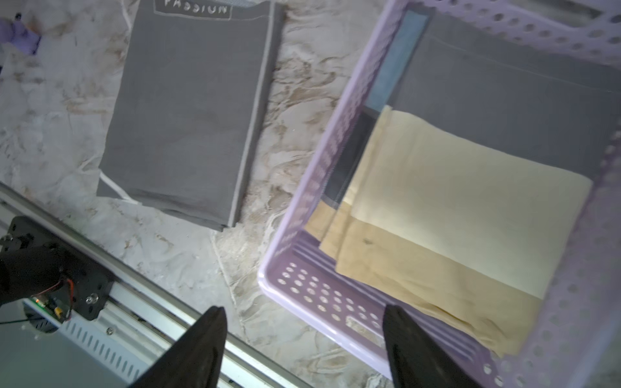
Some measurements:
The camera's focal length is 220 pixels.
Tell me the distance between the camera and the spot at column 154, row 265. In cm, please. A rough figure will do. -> 31 cm
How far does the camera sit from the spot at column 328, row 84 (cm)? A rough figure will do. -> 28 cm
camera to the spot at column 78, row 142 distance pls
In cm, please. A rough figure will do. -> 34 cm
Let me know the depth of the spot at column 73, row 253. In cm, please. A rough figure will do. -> 33 cm
